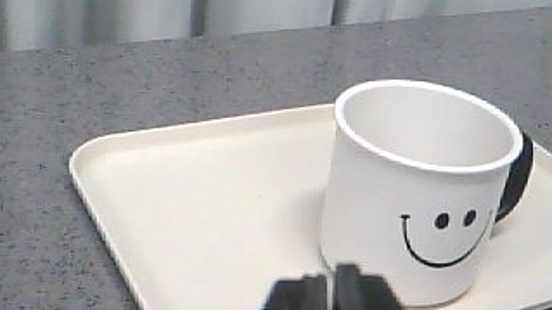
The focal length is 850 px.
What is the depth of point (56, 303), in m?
0.392
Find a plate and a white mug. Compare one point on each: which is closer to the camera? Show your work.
Plate: at (206, 206), depth ≈ 47.4 cm
White mug: at (433, 226), depth ≈ 39.3 cm
Compare the depths: 39.3 < 47.4
Answer: white mug
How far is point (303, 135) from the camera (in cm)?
56.2
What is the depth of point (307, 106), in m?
0.608
